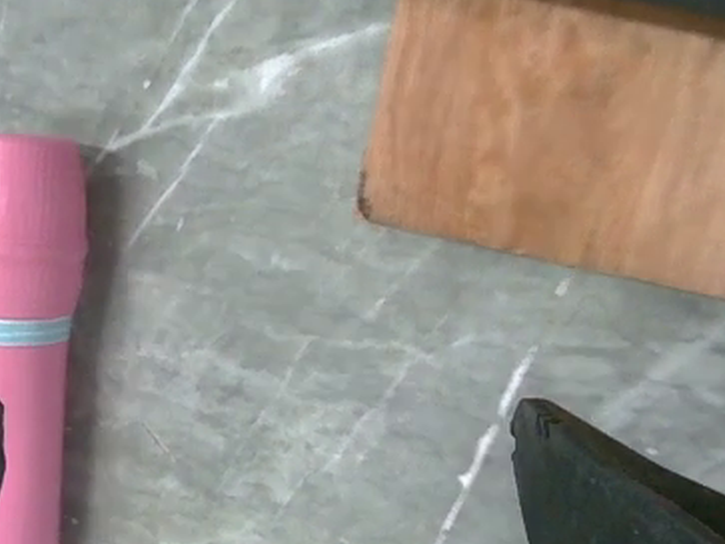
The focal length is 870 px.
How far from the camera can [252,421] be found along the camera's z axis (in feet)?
0.968

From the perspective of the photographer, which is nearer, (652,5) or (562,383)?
(652,5)

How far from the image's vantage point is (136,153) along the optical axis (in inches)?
11.90

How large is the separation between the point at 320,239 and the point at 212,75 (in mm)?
67

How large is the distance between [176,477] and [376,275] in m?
0.105

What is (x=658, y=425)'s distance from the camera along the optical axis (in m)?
0.257

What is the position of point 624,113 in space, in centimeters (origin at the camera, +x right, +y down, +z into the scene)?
(7.0, -4.3, 24.3)

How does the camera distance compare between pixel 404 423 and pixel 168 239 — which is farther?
pixel 168 239

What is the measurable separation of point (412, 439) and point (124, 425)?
0.353 ft

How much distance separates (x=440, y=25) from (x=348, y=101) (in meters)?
0.039

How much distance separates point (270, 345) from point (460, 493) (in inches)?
3.08

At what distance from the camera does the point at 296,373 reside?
0.289 m

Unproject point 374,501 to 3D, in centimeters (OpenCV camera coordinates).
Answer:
(0.3, 7.5, 28.4)

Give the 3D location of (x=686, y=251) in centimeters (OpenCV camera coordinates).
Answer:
(8.6, -0.5, 24.1)

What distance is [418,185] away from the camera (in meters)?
0.260

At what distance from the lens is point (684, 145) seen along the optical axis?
24.0 centimetres

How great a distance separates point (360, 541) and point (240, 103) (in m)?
0.151

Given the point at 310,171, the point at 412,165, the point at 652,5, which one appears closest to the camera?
the point at 652,5

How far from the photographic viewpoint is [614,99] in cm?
24.4

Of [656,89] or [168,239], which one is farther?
[168,239]

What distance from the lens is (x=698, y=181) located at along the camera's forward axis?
239 millimetres

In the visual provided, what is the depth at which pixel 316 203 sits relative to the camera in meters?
0.284

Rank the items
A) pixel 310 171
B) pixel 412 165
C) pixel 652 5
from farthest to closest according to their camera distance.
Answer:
pixel 310 171 → pixel 412 165 → pixel 652 5
